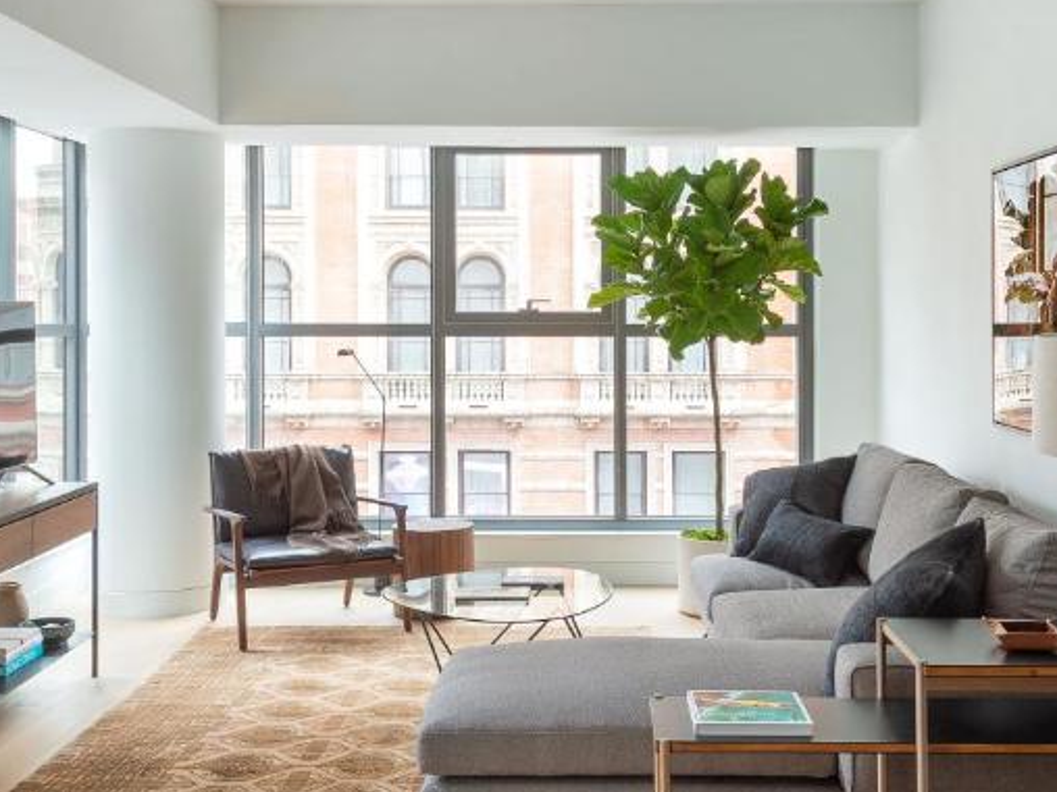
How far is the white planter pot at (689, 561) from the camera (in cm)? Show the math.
Endpoints: (700, 529), (700, 617)
Physical span ≈ 42.0 cm
Apparent span = 617 - 529 = 88 px
Focal length ≈ 1370 px
Depth = focal length · physical span / apparent span = 1370 · 42.0 / 88 = 653.9 cm
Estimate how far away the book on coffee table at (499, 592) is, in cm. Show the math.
Endpoints: (455, 593), (535, 591)
Physical span ≈ 28.8 cm
Apparent span = √((535 - 455)² + (593 - 591)²) = 80 px
Depth = focal length · physical span / apparent span = 1370 · 28.8 / 80 = 493.2 cm
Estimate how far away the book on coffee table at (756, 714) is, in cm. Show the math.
Endpoints: (688, 715), (812, 715)
Physical span ≈ 27.7 cm
Apparent span = 812 - 688 = 124 px
Depth = focal length · physical span / apparent span = 1370 · 27.7 / 124 = 306.0 cm
